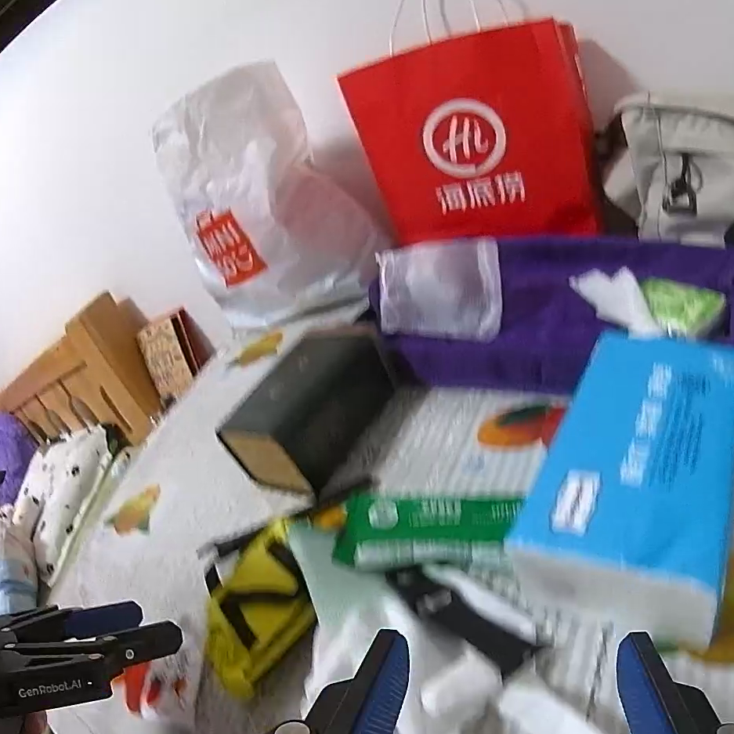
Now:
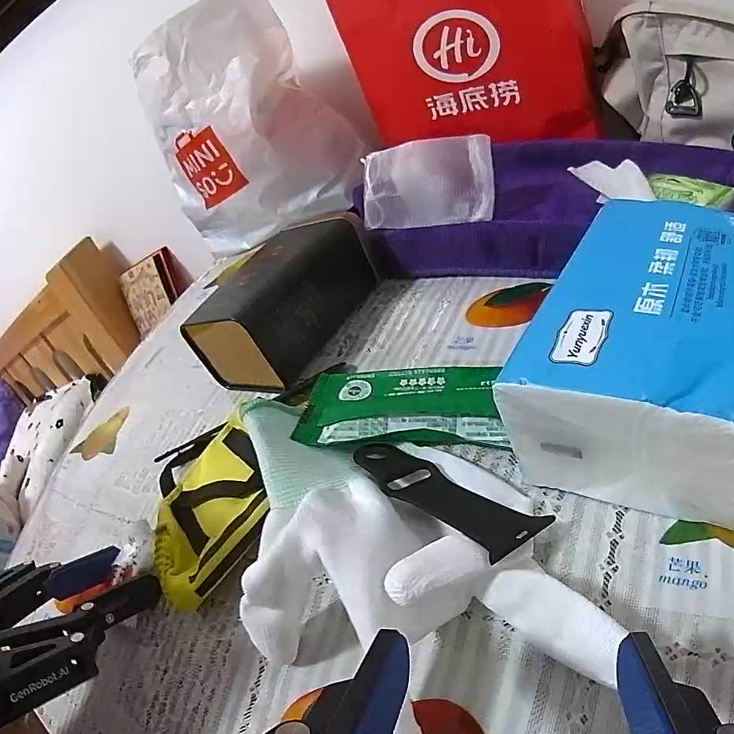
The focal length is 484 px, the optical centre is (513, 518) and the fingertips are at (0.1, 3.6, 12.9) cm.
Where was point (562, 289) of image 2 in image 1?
[560, 447]
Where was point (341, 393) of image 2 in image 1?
[371, 518]
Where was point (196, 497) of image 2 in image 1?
[243, 598]
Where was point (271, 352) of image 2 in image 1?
[302, 462]
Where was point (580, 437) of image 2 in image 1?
[573, 582]
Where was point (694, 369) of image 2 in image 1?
[665, 532]
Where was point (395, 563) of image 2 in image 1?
[426, 678]
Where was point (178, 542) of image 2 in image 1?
[231, 640]
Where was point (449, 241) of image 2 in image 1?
[460, 358]
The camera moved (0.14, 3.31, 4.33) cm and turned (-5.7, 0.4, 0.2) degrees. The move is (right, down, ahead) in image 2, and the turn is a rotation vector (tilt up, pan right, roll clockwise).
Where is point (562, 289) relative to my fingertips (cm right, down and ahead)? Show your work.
Match in image 1: (560, 447)
Lens distortion: too large to triangulate
Depth by eye ≈ 16.8 cm
Right of the camera ≈ 1.8 cm
Down from the camera ≈ -8.7 cm
From the fingertips = (right, down, depth) − fingertips = (1.8, -8.7, 16.8) − (0.1, 3.6, 12.9) = (1.7, -12.3, 3.9) cm
Between the fingers? no
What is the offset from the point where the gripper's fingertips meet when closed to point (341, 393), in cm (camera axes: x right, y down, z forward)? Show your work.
Match in image 1: (371, 518)
Lens distortion: too large to triangulate
Depth by eye ≈ 21.7 cm
Right of the camera ≈ -8.3 cm
Down from the camera ≈ -6.0 cm
From the fingertips = (right, down, depth) − fingertips = (-8.3, -6.0, 21.7) − (0.1, 3.6, 12.9) = (-8.4, -9.6, 8.8) cm
Between the fingers? no
